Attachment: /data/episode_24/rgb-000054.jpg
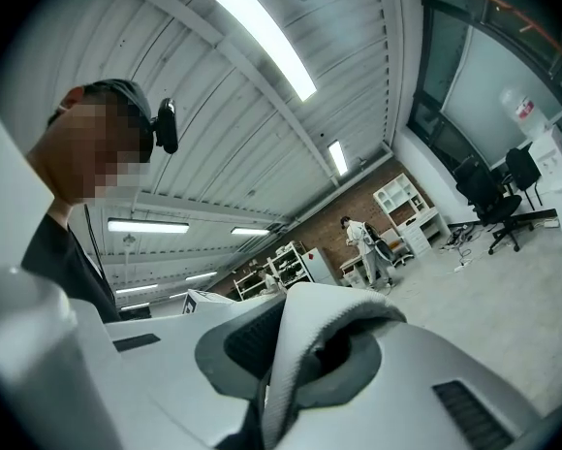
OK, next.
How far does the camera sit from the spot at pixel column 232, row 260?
17.4 feet
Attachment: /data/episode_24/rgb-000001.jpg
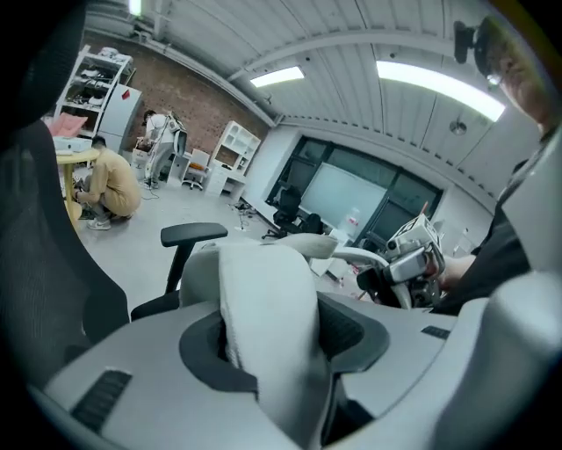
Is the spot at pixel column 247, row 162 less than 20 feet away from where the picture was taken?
yes
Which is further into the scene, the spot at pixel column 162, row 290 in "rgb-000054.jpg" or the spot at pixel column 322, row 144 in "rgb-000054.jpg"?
the spot at pixel column 162, row 290 in "rgb-000054.jpg"
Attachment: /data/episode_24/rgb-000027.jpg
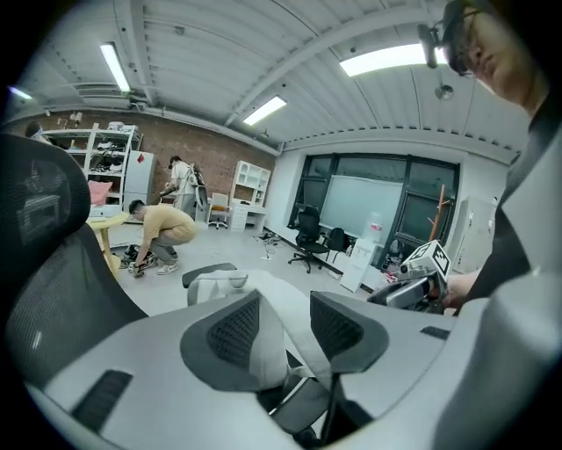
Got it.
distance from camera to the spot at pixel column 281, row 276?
6.8 feet
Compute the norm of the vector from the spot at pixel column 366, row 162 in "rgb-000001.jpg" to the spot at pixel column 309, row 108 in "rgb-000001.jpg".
6.1 feet
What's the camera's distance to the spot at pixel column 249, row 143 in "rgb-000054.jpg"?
6.3 feet
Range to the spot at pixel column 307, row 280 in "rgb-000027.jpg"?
7.0 feet
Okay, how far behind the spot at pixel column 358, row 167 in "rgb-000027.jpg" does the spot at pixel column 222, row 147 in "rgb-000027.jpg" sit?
1.8 feet
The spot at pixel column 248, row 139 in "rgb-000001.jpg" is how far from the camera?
11.1 feet
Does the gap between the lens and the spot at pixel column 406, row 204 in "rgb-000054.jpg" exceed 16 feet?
no
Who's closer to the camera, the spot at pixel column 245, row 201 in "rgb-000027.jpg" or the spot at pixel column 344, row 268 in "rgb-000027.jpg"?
the spot at pixel column 344, row 268 in "rgb-000027.jpg"
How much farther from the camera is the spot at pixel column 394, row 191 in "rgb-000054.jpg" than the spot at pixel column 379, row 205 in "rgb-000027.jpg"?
3.1 feet
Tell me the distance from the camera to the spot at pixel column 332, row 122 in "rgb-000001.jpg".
8.5 feet
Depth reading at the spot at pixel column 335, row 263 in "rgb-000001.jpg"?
8.1 feet
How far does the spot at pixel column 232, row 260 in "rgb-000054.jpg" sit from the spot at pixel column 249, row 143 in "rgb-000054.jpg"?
14.5 feet
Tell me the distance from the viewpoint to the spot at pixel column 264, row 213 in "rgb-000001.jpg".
12.0 feet
